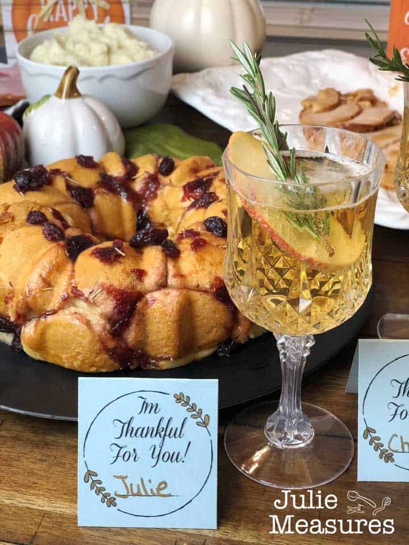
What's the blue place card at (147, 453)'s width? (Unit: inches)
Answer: In reality, the blue place card at (147, 453) is 2.8 inches wide.
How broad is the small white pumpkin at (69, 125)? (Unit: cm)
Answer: The real width of the small white pumpkin at (69, 125) is roughly 7.3 centimeters.
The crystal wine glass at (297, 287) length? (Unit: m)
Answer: The overall length of the crystal wine glass at (297, 287) works out to 0.186 meters.
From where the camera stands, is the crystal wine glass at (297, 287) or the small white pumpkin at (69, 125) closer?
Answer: Of the small white pumpkin at (69, 125) and the crystal wine glass at (297, 287), the one nearer the lens is the crystal wine glass.
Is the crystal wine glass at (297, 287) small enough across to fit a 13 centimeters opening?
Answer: Yes
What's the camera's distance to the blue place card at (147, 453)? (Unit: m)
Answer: The z-distance from the camera to the blue place card at (147, 453) is 0.571 meters.
